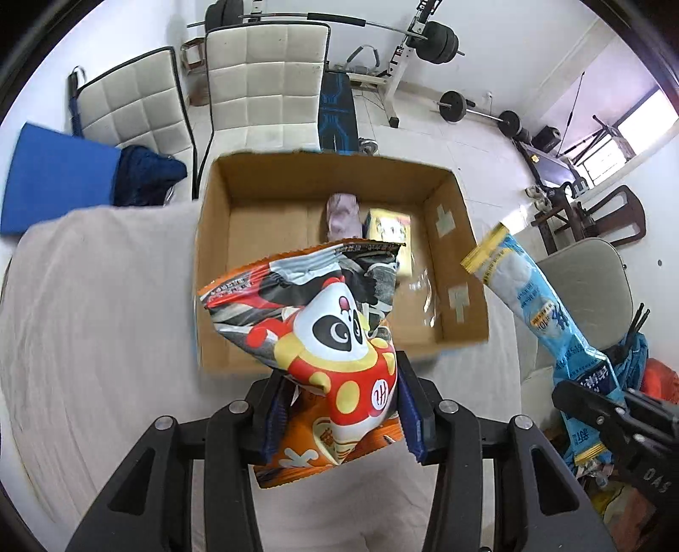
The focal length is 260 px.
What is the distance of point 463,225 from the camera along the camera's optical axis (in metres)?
0.341

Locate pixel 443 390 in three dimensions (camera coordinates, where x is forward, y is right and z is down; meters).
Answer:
(0.352, 0.155, 0.156)

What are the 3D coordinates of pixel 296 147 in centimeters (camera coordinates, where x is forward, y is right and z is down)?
(80.1, -15.4, -48.2)

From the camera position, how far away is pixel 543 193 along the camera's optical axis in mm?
1632

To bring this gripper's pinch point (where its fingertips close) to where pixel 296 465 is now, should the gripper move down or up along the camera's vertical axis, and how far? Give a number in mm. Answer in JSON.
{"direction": "down", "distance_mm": 31}

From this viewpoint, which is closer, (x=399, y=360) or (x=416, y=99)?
(x=399, y=360)

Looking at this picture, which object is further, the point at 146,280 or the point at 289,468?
the point at 146,280

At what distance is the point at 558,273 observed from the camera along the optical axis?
2.190 ft

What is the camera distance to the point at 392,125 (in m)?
1.509

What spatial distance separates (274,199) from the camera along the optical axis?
344 millimetres

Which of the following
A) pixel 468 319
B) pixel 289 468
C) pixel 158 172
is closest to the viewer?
pixel 289 468

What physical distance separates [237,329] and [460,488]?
7.4cm

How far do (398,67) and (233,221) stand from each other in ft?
5.841

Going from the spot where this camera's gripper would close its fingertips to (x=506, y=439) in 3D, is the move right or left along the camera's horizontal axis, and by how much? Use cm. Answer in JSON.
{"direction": "right", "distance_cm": 5.1}

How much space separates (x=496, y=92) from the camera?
1.582 m

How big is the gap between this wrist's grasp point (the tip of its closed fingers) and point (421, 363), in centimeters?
26.5

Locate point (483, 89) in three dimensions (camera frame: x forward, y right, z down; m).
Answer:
(1.581, 1.286, -1.788)

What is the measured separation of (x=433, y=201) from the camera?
38.4 centimetres

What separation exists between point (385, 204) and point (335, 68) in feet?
5.919

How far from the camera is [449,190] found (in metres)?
0.350

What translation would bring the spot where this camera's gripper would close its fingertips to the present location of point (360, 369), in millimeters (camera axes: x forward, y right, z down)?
(-51, 6, -9)

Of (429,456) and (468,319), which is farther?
(468,319)

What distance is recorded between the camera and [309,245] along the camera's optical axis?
0.358 meters

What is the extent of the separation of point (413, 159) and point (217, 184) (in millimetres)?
1489

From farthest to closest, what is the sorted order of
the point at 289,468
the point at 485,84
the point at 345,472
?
the point at 485,84, the point at 345,472, the point at 289,468

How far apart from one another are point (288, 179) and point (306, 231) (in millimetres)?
81

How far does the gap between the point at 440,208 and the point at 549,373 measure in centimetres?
166.1
